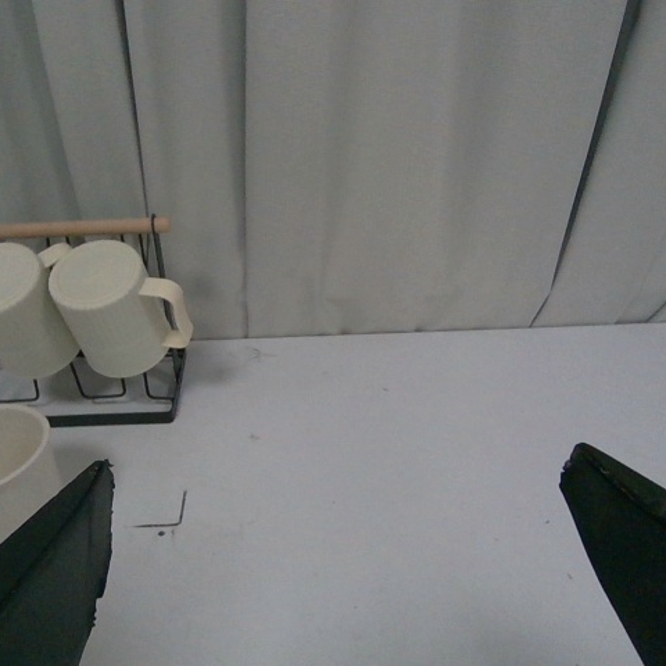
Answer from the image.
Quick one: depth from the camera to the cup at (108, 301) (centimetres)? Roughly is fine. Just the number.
41

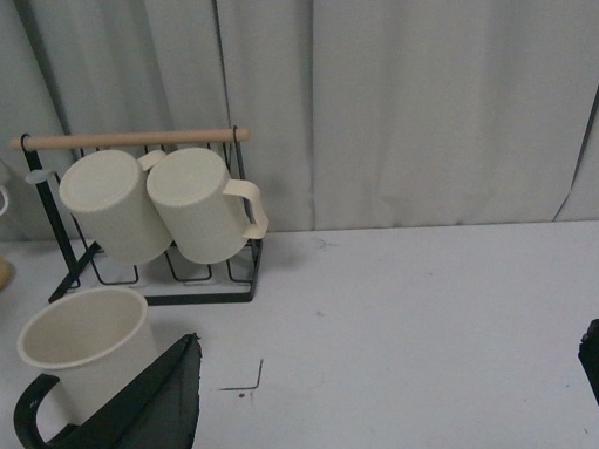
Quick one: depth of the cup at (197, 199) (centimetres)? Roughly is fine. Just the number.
42

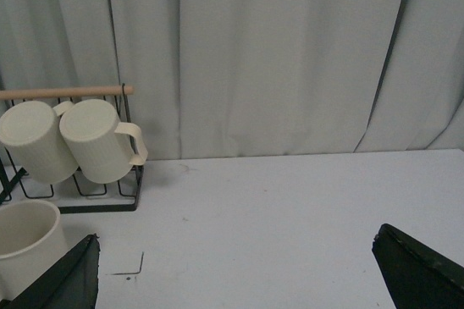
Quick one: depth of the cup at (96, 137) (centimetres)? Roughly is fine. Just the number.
41

